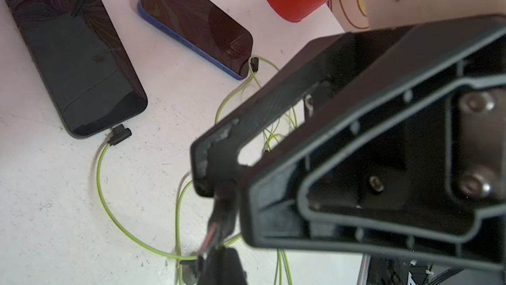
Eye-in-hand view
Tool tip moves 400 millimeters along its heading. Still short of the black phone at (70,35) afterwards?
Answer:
Nope
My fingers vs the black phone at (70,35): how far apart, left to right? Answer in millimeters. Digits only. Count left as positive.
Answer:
122
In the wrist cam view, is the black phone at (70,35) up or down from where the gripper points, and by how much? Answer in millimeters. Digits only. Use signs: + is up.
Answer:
20
